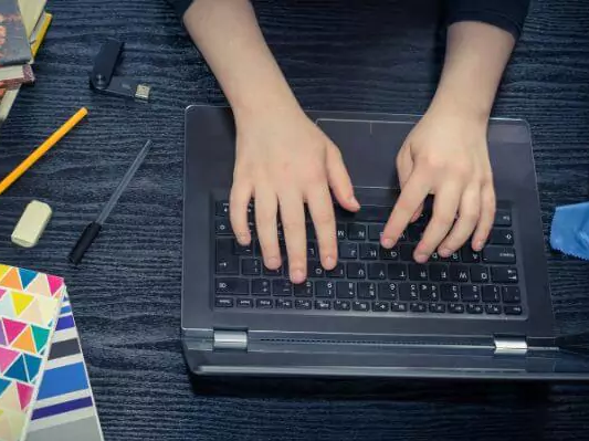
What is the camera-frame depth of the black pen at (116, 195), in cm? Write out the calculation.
Edges: (148, 139), (72, 263)
Real size across the view ~ 16.4 cm
Apparent size = sqrt((148 - 72)**2 + (263 - 139)**2) = 145 px
Focal length ~ 720 px
Depth = focal length * real size / apparent size = 720 * 16.4 / 145 = 81.4 cm
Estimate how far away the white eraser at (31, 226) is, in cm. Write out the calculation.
Edges: (43, 202), (20, 246)
Real size across the view ~ 5.6 cm
Apparent size = sqrt((43 - 20)**2 + (246 - 202)**2) = 50 px
Depth = focal length * real size / apparent size = 720 * 5.6 / 50 = 80.6 cm
